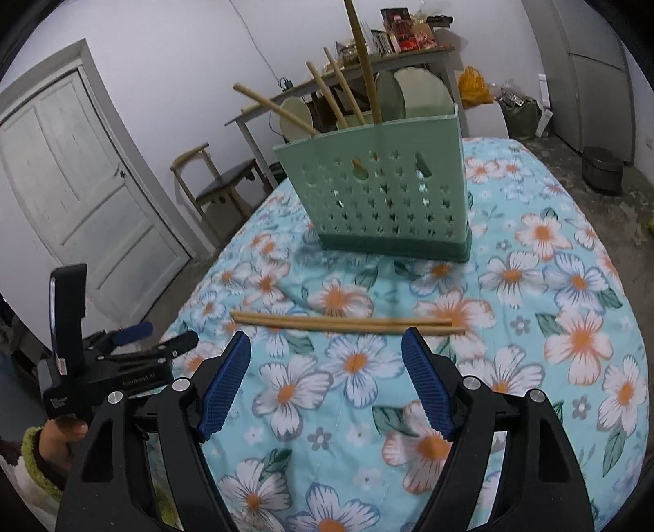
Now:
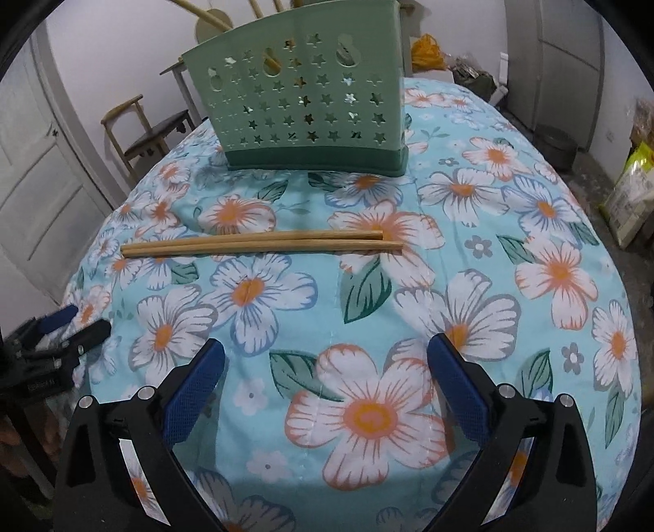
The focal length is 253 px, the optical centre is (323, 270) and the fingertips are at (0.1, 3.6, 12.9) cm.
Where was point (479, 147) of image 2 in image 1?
[528, 226]
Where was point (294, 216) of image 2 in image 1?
[388, 306]
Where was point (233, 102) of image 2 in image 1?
[326, 196]
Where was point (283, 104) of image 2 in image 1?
[371, 203]
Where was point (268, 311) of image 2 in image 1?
[370, 378]
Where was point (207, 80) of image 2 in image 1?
[301, 175]
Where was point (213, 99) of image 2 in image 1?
[307, 191]
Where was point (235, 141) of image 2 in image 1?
[328, 227]
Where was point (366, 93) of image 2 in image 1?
[438, 199]
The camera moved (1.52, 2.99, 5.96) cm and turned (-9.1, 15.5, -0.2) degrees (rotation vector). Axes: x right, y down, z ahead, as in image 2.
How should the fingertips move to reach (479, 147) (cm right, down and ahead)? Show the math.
Same point in image 1: (528, 226)
Lens distortion: too large to triangulate
Depth ≈ 17.7 cm
Right of the camera ≈ 14.1 cm
Down from the camera ≈ -11.1 cm
From the fingertips = (right, down, depth) - fingertips = (14.1, -11.1, 17.7) - (0.1, 3.6, 12.9) = (14.0, -14.7, 4.8) cm
If I closed now, would that point be between the fingertips? no
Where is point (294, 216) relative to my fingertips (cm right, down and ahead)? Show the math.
Same point in image 1: (388, 306)
Lens distortion: small
Corrected for the turn = (388, 306) rotated by (9.1, -15.5, 0.2) degrees = (318, 265)
Parallax in y = 265 - 216 = 49 px
Pixels from centre = 265 - 270 = -5 px
Depth = (focal length * move down - pixels from centre * move ahead) / parallax = (253 * 2.99 - (-5) * 5.96) / 49 = (756.47 - (-29.8)) / 49 = 786.27 / 49 = 16.0 cm
Right of the camera = (x - centre x) * depth / focal length = (294 - 323) * 16.0 / 253 = -1.8 cm
Down from the camera = (y - centre y) * depth / focal length = (216 - 270) * 16.0 / 253 = -3.4 cm
From the fingertips = (right, down, depth) - fingertips = (-1.8, -3.4, 16.0) - (0.1, 3.6, 12.9) = (-1.9, -7.0, 3.1) cm
If I closed now, would that point be between the fingertips? no
